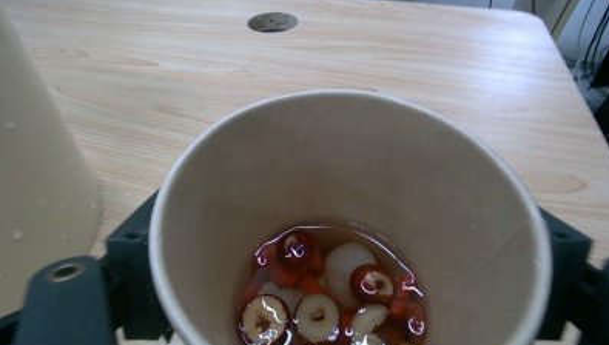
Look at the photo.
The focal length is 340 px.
Can you tell how far the spot at (11,250) is from the camera in inches?
4.4 inches
Next, the distance between the spot at (77,222) and the spot at (563,151). (Unit: inches)
10.0 inches
distance from camera to the spot at (77,222) in inches?
5.6 inches
Quick one: depth of the spot at (597,76) in inches?
42.3 inches
Ranking the spot at (577,308) and the spot at (187,54) by distance from the camera, which comes out farther?
the spot at (187,54)
